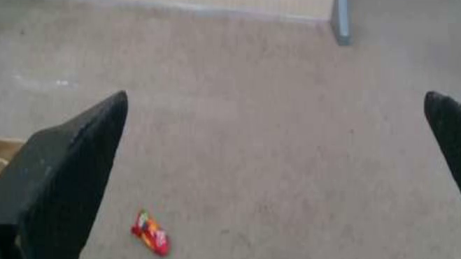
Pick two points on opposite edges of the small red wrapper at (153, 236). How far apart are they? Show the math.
Real size ~ 6.7 cm
Edge pixels: (135, 219), (168, 250)
Size in pixels = sqrt((168 - 135)**2 + (250 - 219)**2) = 45 px
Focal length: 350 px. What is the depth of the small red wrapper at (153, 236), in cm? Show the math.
Distance from the camera = focal length * real size / size in pixels = 350 * 6.7 / 45 = 52.1 cm
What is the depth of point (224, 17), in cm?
111.1
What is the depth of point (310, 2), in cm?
114.3
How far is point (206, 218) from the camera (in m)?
0.533
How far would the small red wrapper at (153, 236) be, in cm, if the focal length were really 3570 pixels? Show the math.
Distance from the camera = focal length * real size / size in pixels = 3570 * 6.7 / 45 = 531.5 cm
